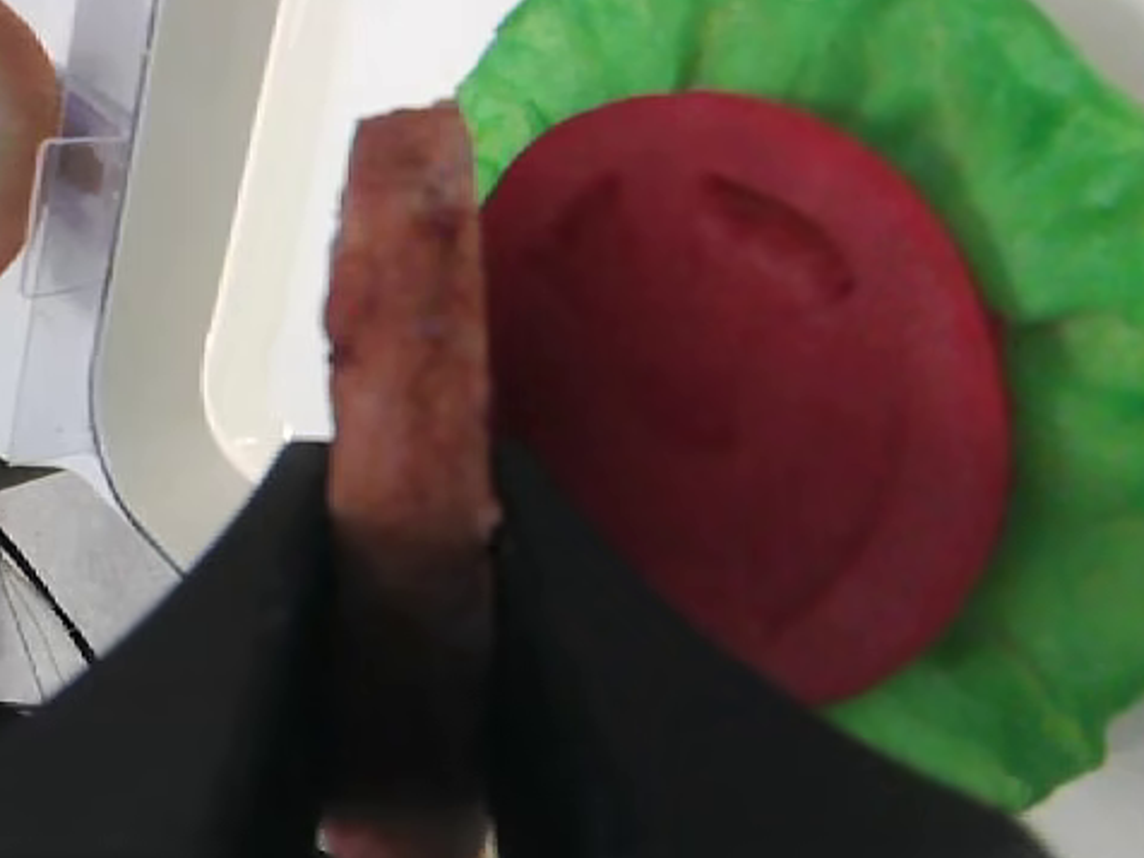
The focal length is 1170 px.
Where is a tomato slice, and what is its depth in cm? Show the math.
Position in the image: (746, 356)
Endpoints: (544, 137), (971, 586)
Size in pixels = sqrt((971 - 544)^2 + (586 - 137)^2) = 620 px
True size: about 7.7 cm
Distance = focal length * true size / size in pixels = 1170 * 7.7 / 620 = 14.5 cm
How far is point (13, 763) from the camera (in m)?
0.06
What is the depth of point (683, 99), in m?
0.15
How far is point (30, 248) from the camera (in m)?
0.28
